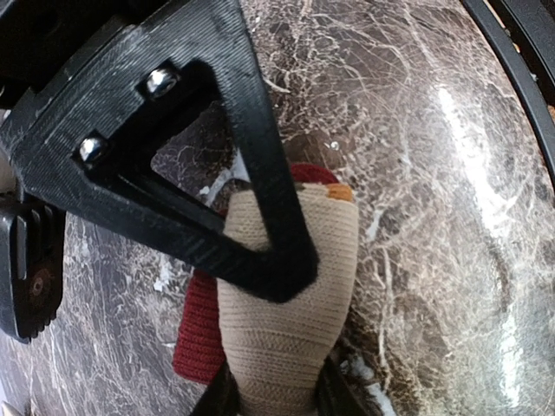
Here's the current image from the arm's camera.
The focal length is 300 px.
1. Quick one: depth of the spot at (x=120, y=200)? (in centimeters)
About 6.1 cm.
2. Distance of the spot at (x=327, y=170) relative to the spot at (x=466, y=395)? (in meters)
About 0.100 m.
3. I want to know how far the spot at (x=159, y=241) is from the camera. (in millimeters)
About 68 mm.
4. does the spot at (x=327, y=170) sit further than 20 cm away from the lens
No.
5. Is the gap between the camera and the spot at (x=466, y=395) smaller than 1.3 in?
No.
